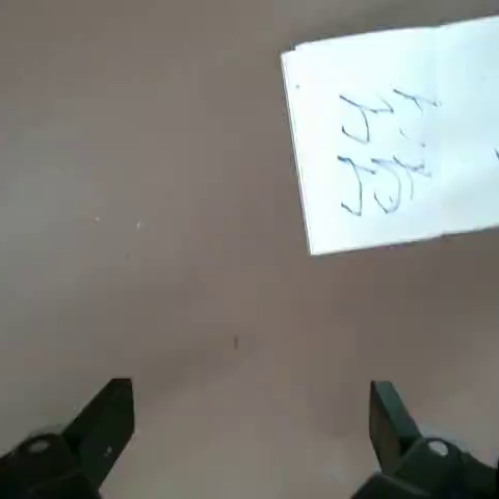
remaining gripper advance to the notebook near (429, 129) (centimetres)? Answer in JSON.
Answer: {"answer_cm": 27.9}
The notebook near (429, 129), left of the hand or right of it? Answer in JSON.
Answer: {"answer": "right"}
